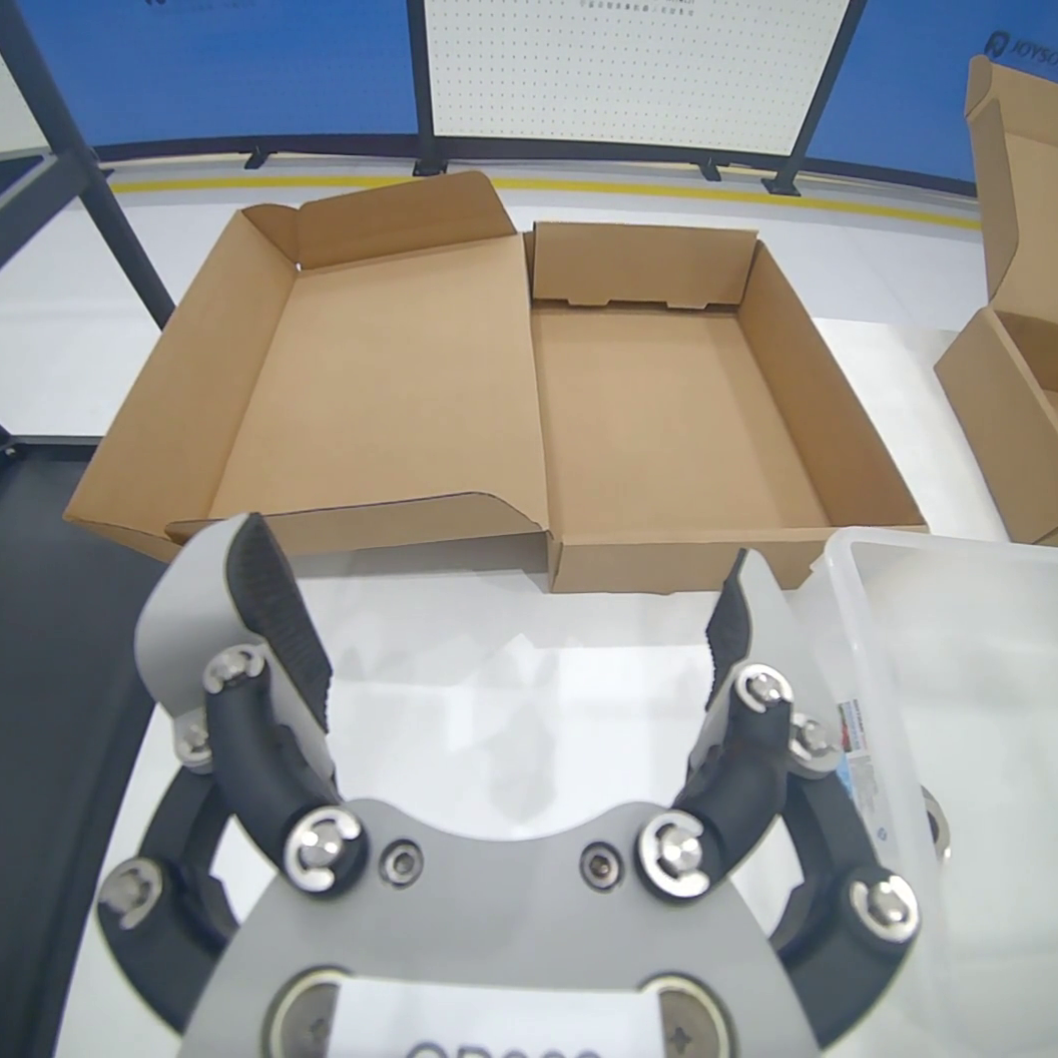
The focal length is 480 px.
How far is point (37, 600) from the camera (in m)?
0.31
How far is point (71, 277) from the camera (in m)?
1.27
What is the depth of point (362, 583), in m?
0.31
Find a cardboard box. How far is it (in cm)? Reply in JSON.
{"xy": [360, 373], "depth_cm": 34.3}
